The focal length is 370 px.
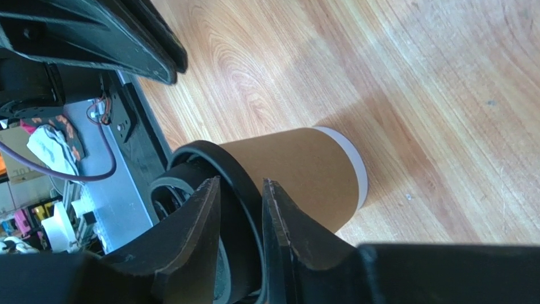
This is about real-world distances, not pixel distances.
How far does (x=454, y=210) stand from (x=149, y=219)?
1.504 ft

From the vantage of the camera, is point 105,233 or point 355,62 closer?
point 355,62

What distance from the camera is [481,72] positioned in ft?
0.522

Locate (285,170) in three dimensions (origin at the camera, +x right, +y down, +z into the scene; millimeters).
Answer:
(7, 9, 181)

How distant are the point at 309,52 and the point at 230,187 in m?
0.108

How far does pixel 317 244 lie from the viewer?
8.2cm

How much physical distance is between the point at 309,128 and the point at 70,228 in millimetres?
1021

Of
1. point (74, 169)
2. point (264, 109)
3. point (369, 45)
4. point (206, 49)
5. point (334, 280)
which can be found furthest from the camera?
point (74, 169)

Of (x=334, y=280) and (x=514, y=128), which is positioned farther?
(x=514, y=128)

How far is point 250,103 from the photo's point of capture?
0.283 m

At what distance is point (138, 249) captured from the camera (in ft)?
0.249

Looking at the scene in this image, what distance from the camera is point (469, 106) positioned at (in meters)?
0.167

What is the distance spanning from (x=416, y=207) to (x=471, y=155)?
0.140ft

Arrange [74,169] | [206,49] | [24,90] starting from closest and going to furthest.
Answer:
[206,49]
[24,90]
[74,169]

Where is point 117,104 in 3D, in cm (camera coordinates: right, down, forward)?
(-20.9, -6.5, 48.5)

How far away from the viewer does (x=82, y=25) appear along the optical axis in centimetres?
15.4

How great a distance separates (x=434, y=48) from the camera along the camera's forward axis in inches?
6.70

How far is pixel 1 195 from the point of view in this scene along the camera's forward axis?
3.596 meters

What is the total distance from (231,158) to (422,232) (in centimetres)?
11.4

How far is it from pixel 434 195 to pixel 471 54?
0.232 ft

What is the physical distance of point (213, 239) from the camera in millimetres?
118

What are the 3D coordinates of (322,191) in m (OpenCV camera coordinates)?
(0.026, 0.020, 0.191)

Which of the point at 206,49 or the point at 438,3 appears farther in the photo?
the point at 206,49
